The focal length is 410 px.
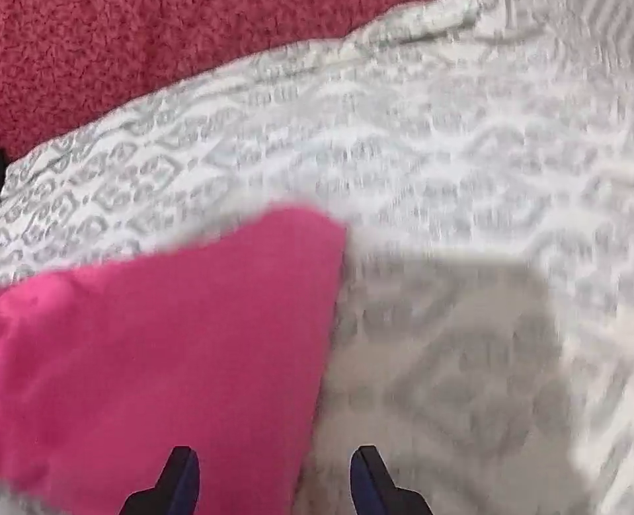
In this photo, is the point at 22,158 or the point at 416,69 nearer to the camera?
the point at 416,69

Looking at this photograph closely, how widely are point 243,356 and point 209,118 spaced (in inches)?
12.28

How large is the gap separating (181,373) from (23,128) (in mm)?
553

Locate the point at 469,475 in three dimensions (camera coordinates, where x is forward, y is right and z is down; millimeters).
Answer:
(130, 60, 78)

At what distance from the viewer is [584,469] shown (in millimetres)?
118

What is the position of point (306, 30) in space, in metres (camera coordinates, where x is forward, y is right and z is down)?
(0.448, -0.005, -0.283)

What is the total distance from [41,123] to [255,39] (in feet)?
1.09

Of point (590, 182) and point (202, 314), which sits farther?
point (590, 182)

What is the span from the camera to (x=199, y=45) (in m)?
0.45

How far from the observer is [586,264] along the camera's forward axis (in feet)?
0.63

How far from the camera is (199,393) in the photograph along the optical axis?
6.60 inches

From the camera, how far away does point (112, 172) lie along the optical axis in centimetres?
40.0

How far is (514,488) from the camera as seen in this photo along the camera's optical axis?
12.1 centimetres

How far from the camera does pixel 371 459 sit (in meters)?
0.10

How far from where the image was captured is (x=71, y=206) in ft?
1.27

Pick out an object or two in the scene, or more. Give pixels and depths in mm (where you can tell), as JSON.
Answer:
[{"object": "pants", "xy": [155, 377], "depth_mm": 178}, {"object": "red fuzzy blanket", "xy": [141, 0]}]

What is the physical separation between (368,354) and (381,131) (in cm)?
20.6

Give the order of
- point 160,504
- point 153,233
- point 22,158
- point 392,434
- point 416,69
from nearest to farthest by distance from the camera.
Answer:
point 160,504, point 392,434, point 153,233, point 416,69, point 22,158
